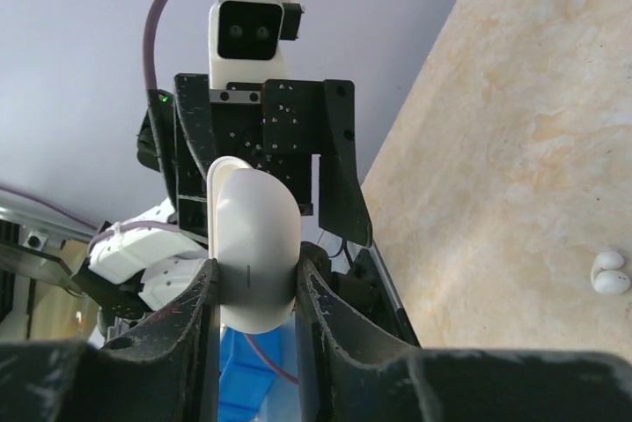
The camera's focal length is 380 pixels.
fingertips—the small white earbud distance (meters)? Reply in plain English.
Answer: Approximately 0.231 m.
